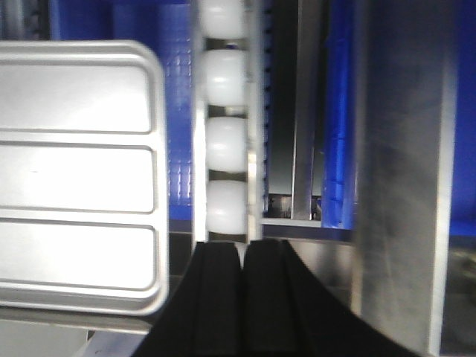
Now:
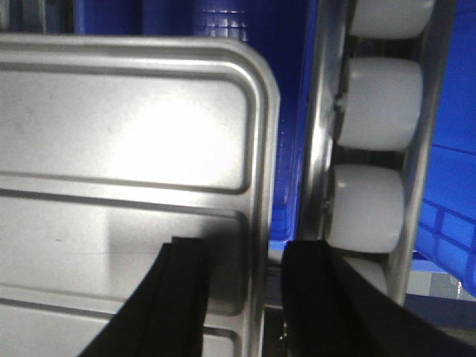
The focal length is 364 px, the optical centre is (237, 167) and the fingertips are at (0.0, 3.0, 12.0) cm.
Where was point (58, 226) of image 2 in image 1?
[34, 162]
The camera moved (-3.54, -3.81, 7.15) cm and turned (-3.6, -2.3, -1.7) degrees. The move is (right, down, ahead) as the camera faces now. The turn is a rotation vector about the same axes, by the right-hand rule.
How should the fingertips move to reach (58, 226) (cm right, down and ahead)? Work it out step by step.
Match in image 1: (34, 162)
Lens distortion: small
With the camera's turn undone = (34, 162) rotated by (3.6, 2.3, 1.7) degrees = (53, 134)
Parallax in y = 134 − 226 = -92 px
Pixels from centre = 134 − 167 = -33 px
Depth = (focal length × move down − pixels from centre × move ahead) / parallax = (364 × (-3.81) − (-33) × 7.15) / (-92) = (-1386.84 − (-235.95)) / (-92) = -1150.89 / (-92) = 12.5 cm
Right of the camera = (x − centre x) × depth / focal length = (58 − 237) × 12.5 / 364 = -6.1 cm
Down from the camera = (y − centre y) × depth / focal length = (226 − 167) × 12.5 / 364 = 2.0 cm
From the fingertips = (right, down, depth) − fingertips = (-6.1, 2.0, 12.5) − (0.0, 3.0, 12.0) = (-6.1, -1.0, 0.5) cm
Between the fingers? no
